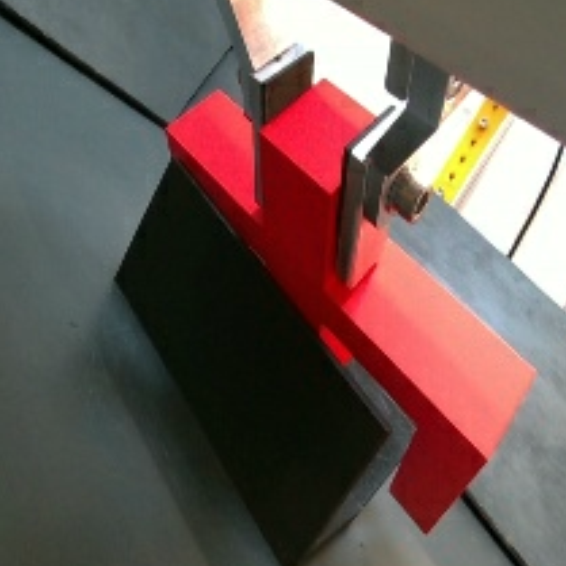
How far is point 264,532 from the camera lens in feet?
0.450

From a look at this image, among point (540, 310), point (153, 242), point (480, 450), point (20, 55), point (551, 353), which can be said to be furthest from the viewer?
point (540, 310)

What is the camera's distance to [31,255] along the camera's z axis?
15.5 cm

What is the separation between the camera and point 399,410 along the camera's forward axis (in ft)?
0.455

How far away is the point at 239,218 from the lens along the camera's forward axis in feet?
0.535

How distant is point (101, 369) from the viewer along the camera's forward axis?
139 millimetres

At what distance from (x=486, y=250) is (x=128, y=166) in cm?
35.1

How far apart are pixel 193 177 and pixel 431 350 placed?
0.349ft

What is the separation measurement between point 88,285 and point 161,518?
8.5 cm

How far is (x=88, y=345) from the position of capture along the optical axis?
143 mm

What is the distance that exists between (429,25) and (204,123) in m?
0.131

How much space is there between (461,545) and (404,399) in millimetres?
165

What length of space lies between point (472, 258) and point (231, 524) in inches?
14.85

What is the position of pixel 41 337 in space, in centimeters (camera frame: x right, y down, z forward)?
(-7.4, 1.3, 13.0)

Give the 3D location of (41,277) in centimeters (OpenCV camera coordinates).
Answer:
(-8.5, -0.1, 15.1)

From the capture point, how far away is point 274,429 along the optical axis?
5.51 inches

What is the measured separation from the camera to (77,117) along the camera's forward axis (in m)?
0.305

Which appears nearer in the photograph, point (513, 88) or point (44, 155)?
point (513, 88)

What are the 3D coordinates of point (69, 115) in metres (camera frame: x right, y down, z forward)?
(-0.149, -0.087, 0.299)

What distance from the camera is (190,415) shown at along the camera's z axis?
0.510ft

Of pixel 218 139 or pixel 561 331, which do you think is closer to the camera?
pixel 218 139

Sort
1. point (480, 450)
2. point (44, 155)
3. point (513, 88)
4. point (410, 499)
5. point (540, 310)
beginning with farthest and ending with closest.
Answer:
point (540, 310)
point (44, 155)
point (410, 499)
point (480, 450)
point (513, 88)

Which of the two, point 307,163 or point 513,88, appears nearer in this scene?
point 513,88
